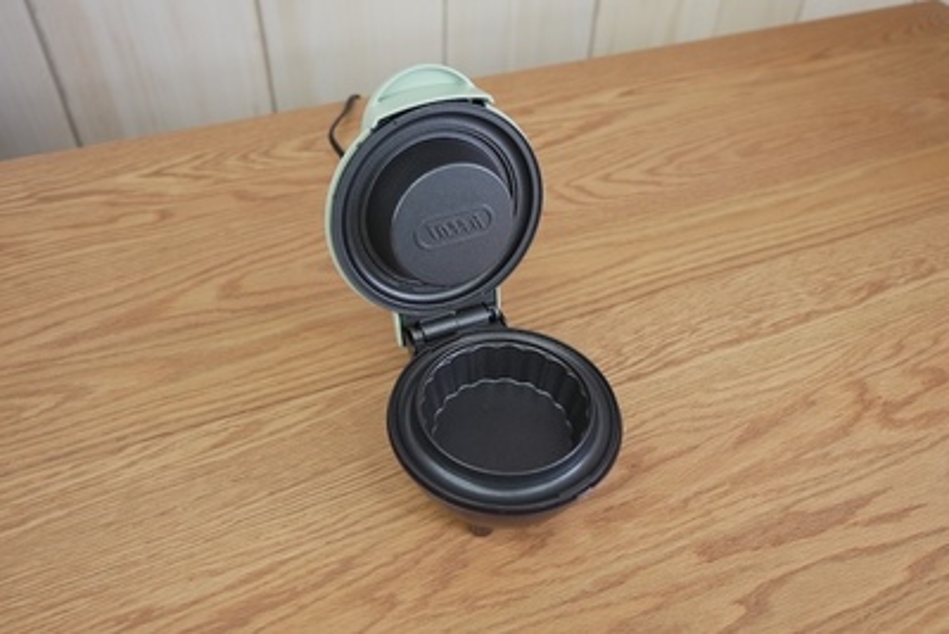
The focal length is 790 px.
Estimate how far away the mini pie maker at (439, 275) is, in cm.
44.2
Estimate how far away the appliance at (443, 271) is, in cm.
44.2
